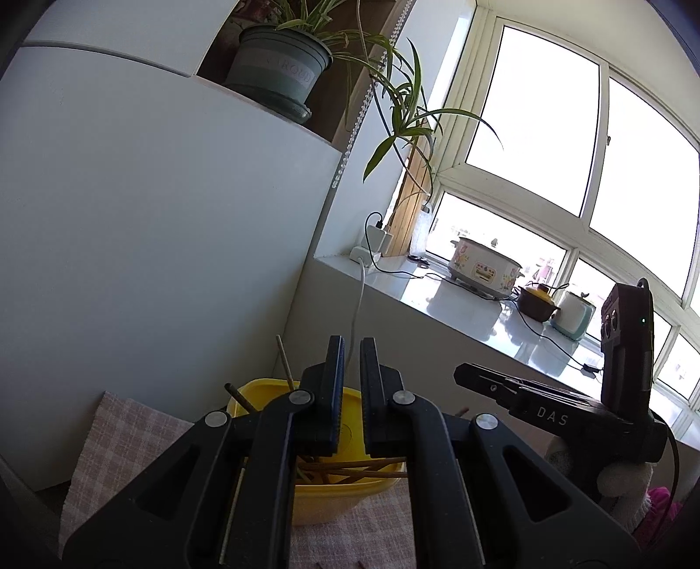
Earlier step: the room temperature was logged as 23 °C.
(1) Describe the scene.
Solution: A black two-fingered gripper points at a yellow container with several sticks in it, set on a checked cloth beside a plain pale surface. To the right, a ledge under bright windows holds a white pot with a floral pattern and other kitchen items, and another black device marked "DAS" is in front of it. A leafy green plant in a pot hangs over from a shelf above.
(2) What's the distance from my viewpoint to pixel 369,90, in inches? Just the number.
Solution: 15.4
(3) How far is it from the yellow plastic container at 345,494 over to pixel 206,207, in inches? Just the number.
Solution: 11.9
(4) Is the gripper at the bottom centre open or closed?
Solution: The gripper is slightly open, with a narrow gap between its fingers.
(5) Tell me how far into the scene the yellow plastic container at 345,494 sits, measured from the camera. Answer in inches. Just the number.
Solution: 5.6
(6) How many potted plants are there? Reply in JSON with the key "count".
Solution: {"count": 1}
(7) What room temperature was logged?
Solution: The logged room temperature was 23 °C.
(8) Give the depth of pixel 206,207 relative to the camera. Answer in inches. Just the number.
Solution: 10.4
